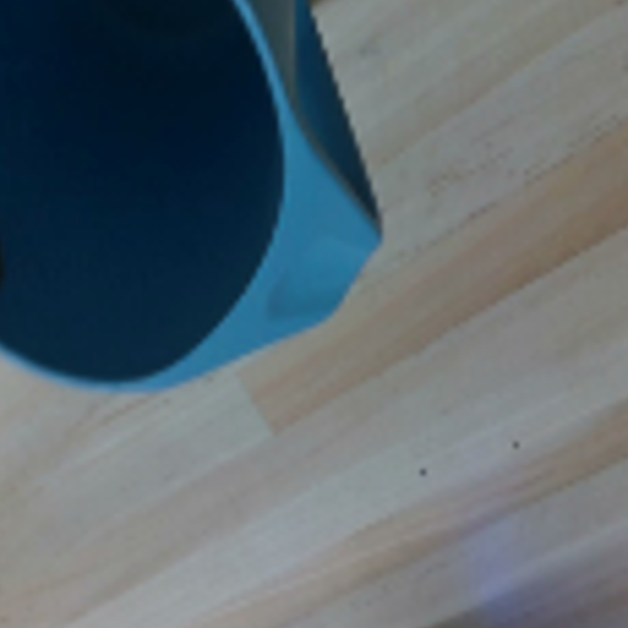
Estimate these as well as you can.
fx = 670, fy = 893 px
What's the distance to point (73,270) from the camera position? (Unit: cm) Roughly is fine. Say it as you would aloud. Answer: sixteen centimetres
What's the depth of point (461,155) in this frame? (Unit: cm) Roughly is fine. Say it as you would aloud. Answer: twenty-four centimetres
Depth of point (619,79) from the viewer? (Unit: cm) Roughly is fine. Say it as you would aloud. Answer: twenty-three centimetres
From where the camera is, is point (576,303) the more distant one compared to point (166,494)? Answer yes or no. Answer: no
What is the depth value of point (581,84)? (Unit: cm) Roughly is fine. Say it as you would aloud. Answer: twenty-three centimetres
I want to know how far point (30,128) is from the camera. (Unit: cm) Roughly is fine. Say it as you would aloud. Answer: seventeen centimetres
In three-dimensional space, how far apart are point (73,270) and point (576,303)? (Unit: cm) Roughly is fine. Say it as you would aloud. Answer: twenty centimetres
